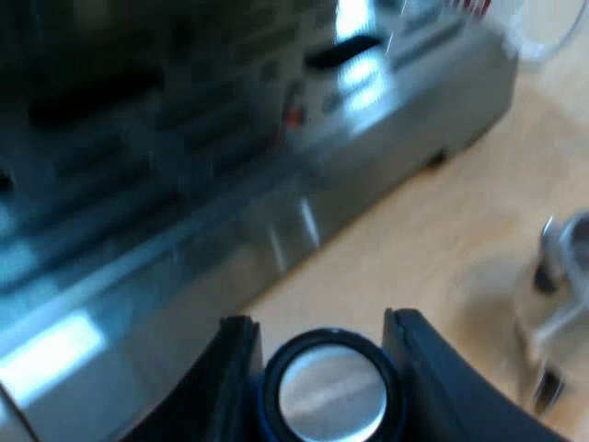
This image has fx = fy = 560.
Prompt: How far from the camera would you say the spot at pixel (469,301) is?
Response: Roughly 25.8 centimetres.

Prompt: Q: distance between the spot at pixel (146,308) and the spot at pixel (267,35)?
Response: approx 15.8 centimetres

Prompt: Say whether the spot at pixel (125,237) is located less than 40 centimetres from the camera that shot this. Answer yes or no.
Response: Yes.

